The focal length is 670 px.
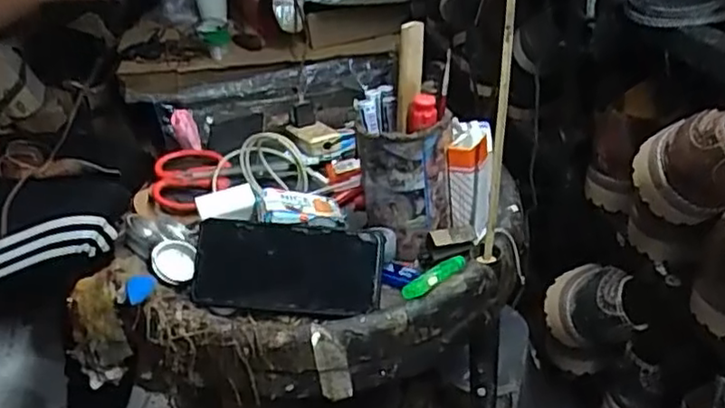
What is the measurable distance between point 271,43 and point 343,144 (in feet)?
2.136

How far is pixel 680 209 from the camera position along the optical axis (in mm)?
534

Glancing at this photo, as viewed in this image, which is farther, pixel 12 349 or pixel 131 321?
pixel 12 349

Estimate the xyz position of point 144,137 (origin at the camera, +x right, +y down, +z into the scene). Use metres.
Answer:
(-0.438, -0.135, 1.354)

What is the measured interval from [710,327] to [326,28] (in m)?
0.933

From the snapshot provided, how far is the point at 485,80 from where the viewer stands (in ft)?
3.026

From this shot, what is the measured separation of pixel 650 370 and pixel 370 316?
13.12 inches

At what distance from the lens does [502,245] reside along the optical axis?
59.5 centimetres

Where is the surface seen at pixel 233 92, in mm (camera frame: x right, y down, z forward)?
(-251, -216, 1302)

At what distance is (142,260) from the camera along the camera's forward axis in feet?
2.056

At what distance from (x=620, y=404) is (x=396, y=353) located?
311mm

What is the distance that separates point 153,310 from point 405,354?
0.216 meters

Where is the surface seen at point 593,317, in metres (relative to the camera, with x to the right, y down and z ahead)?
(0.242, 0.119, 0.692)

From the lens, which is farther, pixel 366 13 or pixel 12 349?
pixel 366 13

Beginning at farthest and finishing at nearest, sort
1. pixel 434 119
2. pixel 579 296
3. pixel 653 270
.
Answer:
pixel 579 296
pixel 653 270
pixel 434 119

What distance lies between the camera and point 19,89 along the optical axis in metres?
1.377

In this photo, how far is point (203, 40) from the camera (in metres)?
1.359

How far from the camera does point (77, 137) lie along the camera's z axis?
1.496 metres

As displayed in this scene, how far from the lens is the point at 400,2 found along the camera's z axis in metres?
1.309

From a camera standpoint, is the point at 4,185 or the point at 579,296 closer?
the point at 579,296

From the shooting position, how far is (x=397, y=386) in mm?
779

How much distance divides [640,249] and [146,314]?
0.467 m

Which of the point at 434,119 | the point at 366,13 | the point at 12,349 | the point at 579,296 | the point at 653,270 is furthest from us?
the point at 366,13
